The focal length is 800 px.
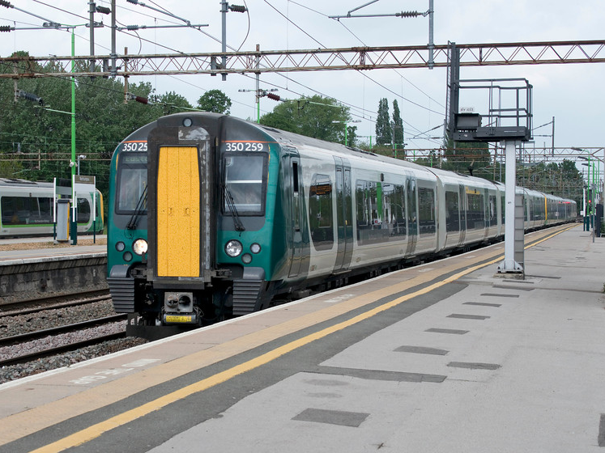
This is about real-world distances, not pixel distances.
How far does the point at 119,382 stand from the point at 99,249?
78.9 ft

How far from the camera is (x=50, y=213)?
41.2 metres

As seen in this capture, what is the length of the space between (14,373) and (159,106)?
68880 mm

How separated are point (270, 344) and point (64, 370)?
219 centimetres

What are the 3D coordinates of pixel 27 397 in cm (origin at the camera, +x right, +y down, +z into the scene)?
(-215, 134, 628)

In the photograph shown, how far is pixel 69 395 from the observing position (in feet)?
20.7

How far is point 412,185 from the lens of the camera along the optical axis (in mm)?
21128

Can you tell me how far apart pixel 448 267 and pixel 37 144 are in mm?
60491

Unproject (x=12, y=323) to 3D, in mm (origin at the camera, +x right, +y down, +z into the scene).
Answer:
(-5742, 1933, 15925)

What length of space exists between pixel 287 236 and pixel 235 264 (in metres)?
0.96

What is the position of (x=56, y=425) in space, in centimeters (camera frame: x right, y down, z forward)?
(-167, 136, 546)

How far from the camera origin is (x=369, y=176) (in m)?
16.9

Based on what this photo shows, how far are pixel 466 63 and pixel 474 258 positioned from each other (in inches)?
233

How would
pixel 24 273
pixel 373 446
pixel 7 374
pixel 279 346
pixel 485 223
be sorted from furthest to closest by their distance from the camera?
pixel 485 223, pixel 24 273, pixel 7 374, pixel 279 346, pixel 373 446

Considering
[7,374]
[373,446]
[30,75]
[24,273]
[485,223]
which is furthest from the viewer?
[485,223]

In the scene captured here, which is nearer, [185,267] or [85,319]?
[185,267]

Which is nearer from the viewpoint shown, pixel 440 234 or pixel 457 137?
pixel 457 137

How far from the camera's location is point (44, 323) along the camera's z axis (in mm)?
16321

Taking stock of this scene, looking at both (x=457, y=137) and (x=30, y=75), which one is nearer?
(x=457, y=137)

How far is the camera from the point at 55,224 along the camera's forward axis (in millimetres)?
32452

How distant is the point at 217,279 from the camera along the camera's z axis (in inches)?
446

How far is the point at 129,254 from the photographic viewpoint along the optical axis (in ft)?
38.2

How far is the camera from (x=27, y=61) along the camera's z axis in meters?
25.9
